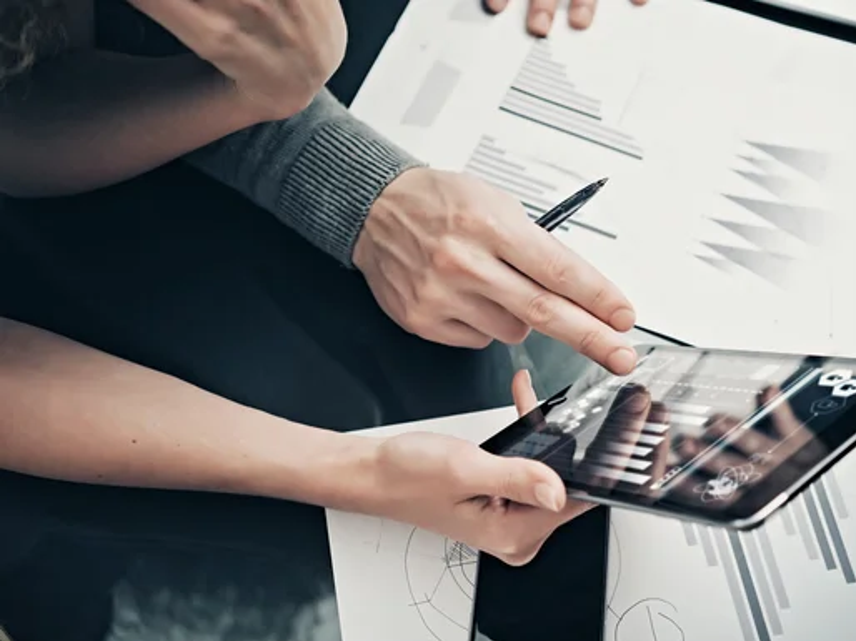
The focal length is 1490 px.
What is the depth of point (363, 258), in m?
0.874
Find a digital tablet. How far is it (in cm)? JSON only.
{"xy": [710, 428], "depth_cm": 73.6}
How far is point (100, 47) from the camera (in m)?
0.899
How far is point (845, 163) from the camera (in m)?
0.913
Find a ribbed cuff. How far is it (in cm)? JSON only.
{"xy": [338, 183], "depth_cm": 87.5}
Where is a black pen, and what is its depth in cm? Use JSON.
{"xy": [568, 207], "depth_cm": 85.7}
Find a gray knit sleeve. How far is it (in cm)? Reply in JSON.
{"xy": [310, 172], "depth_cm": 87.6}
